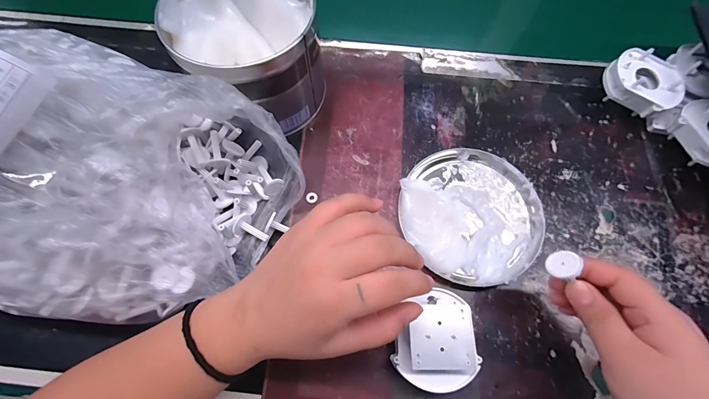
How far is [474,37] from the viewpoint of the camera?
2.966 feet

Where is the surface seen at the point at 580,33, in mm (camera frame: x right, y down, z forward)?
(527, -386, 761)

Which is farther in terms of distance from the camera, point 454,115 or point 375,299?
point 454,115

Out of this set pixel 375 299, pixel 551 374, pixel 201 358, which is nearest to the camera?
pixel 375 299

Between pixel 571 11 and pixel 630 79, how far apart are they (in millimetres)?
562

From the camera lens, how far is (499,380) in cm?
25.7

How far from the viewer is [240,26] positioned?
30.5cm

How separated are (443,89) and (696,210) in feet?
0.886

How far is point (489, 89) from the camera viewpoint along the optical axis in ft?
1.190

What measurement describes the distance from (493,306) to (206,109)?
0.277 metres

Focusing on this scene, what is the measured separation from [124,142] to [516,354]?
0.341m

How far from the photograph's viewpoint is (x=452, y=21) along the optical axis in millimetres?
838

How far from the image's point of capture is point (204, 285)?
25.2 centimetres

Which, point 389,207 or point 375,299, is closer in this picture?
point 375,299

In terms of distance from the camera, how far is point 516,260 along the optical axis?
29.2cm

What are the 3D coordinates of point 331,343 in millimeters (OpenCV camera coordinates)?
(-13, 83, 189)

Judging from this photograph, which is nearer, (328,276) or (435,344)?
(328,276)

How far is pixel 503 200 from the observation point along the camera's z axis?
314 mm

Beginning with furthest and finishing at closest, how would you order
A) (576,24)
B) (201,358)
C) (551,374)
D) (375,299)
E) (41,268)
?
(576,24) → (551,374) → (41,268) → (201,358) → (375,299)

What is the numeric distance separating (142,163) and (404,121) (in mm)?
240

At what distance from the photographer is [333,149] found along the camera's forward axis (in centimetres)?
33.2

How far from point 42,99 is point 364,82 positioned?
27.0 cm

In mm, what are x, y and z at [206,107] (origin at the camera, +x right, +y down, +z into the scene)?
(-105, -65, 231)
